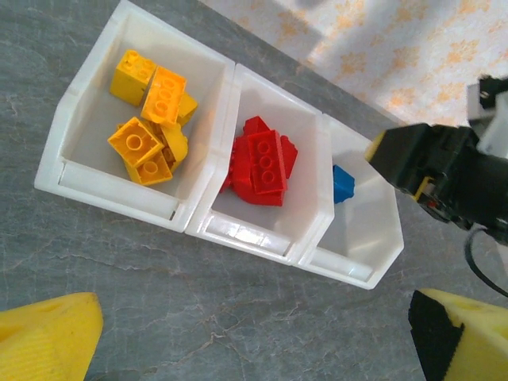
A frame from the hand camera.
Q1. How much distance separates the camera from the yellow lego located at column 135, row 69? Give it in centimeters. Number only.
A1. 30.4

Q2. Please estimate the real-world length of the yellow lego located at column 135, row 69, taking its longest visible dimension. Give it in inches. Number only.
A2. 1.9

